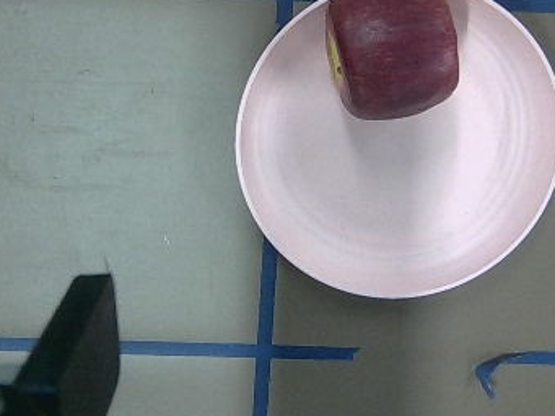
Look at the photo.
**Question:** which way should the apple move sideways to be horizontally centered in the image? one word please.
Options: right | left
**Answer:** left

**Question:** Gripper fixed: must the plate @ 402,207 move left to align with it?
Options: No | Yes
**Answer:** Yes

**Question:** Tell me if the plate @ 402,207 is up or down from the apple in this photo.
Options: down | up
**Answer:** down

